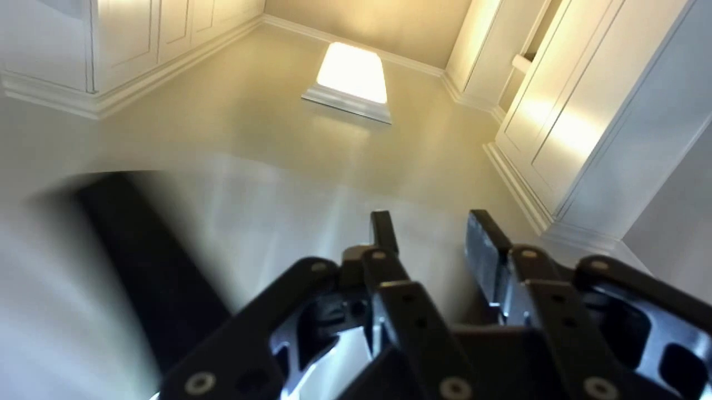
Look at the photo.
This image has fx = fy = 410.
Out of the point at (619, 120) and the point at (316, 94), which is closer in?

Should be the point at (619, 120).

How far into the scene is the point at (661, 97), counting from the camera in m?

Looks like 1.48 m.

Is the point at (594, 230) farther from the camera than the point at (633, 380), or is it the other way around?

The point at (594, 230), I'd say.

